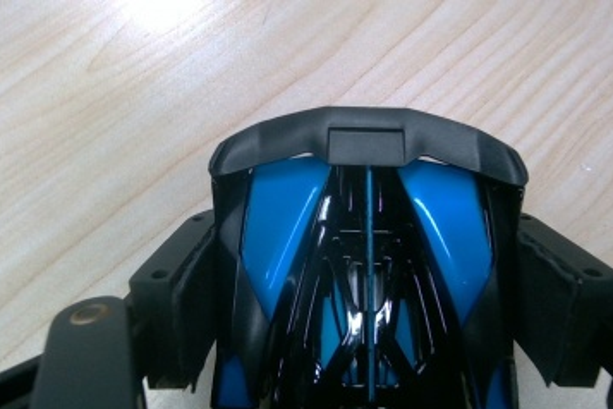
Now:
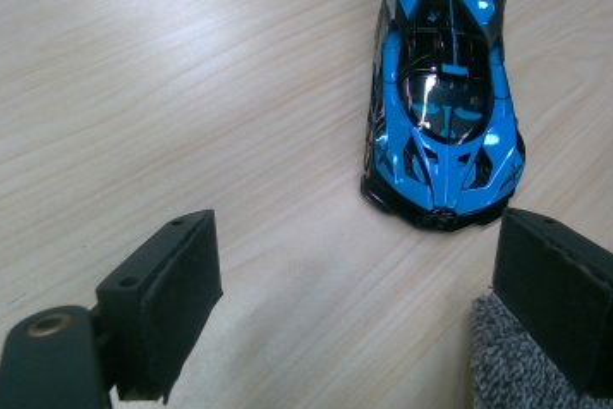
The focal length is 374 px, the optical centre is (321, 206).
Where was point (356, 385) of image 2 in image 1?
out of view
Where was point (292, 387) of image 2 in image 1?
out of view
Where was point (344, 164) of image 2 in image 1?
out of view
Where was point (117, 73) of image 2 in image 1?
out of view
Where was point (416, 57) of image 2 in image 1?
out of view
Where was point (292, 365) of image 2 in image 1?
out of view
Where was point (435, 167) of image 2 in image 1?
out of view
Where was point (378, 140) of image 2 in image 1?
out of view
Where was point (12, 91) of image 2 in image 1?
out of view
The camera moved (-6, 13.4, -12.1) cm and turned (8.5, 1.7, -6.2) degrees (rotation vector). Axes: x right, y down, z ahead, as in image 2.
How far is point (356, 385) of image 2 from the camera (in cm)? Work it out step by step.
Match in image 1: out of view, so can't triangulate
Depth ≈ 13.5 cm
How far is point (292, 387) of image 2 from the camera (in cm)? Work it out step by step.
Match in image 1: out of view, so can't triangulate
Depth ≈ 13.4 cm
